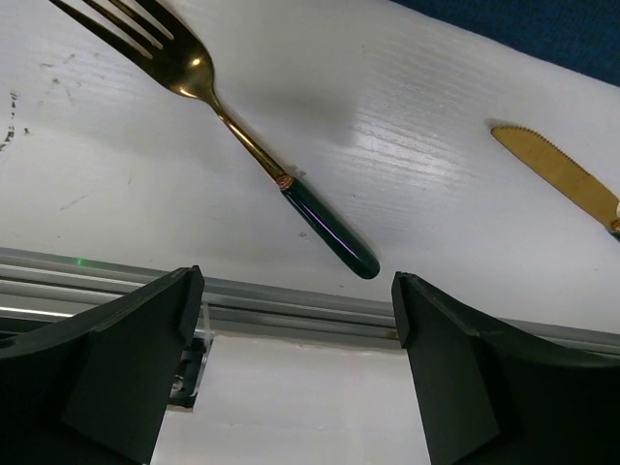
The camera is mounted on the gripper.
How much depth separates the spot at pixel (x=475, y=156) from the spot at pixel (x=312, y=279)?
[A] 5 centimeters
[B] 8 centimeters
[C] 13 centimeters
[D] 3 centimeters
A
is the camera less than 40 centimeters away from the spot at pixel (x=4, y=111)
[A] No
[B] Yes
B
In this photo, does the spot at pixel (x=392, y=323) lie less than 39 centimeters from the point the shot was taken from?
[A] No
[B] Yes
B
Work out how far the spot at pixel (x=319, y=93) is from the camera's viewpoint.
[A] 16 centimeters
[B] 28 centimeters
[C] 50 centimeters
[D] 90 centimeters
A
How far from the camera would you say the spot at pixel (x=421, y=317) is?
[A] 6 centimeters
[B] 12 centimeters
B
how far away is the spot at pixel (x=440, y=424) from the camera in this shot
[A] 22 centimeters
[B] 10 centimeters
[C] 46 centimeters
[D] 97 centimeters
B
